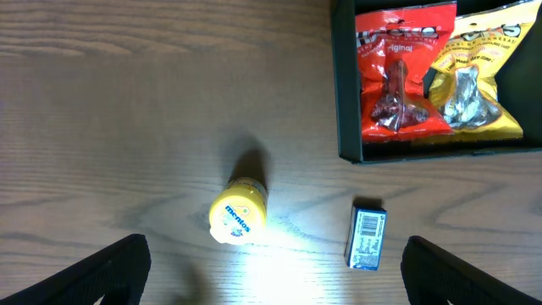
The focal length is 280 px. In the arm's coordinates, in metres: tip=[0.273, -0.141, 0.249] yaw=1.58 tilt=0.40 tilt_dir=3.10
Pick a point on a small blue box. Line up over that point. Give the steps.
Small blue box: at (367, 224)
Going straight down, the gripper lands at: (268, 166)
Error right in the picture ≈ 0.123 m
Error up in the picture ≈ -0.068 m
Picture right, in the arm's axes = (cos(yaw), sin(yaw)) = (cos(1.58), sin(1.58)) = (-0.009, 1.000)
Picture up, in the arm's axes = (-sin(yaw), cos(yaw)) = (-1.000, -0.009)
Move = error right × picture right + error up × picture up = 0.123 × (-0.009, 1.000) + (-0.068) × (-1.000, -0.009) = (0.067, 0.124) m
Target = tip + move = (0.273, -0.141) + (0.067, 0.124) = (0.340, -0.017) m
Length of the move = √(0.067² + 0.124²) = 0.141 m
Lined up before the move (within 0.02 m)? 0.141 ≥ 0.02, so no
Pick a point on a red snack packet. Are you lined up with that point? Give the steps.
Red snack packet: at (403, 34)
Going straight down, the gripper lands at: (268, 166)
Error right in the picture ≈ 0.143 m
Error up in the picture ≈ 0.150 m
Picture right, in the arm's axes = (cos(yaw), sin(yaw)) = (cos(1.58), sin(1.58)) = (-0.009, 1.000)
Picture up, in the arm's axes = (-sin(yaw), cos(yaw)) = (-1.000, -0.009)
Move = error right × picture right + error up × picture up = 0.143 × (-0.009, 1.000) + 0.150 × (-1.000, -0.009) = (-0.151, 0.142) m
Target = tip + move = (0.273, -0.141) + (-0.151, 0.142) = (0.122, 0.001) m
Length of the move = √((-0.151)² + 0.142²) = 0.207 m
Lined up (within 0.02 m)? 0.207 ≥ 0.02, so no
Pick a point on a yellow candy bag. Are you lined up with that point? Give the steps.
Yellow candy bag: at (489, 32)
Going straight down, the gripper lands at: (268, 166)
Error right in the picture ≈ 0.233 m
Error up in the picture ≈ 0.152 m
Picture right, in the arm's axes = (cos(yaw), sin(yaw)) = (cos(1.58), sin(1.58)) = (-0.009, 1.000)
Picture up, in the arm's axes = (-sin(yaw), cos(yaw)) = (-1.000, -0.009)
Move = error right × picture right + error up × picture up = 0.233 × (-0.009, 1.000) + 0.152 × (-1.000, -0.009) = (-0.154, 0.232) m
Target = tip + move = (0.273, -0.141) + (-0.154, 0.232) = (0.119, 0.091) m
Length of the move = √((-0.154)² + 0.232²) = 0.278 m
Lined up (within 0.02 m)? 0.278 ≥ 0.02, so no
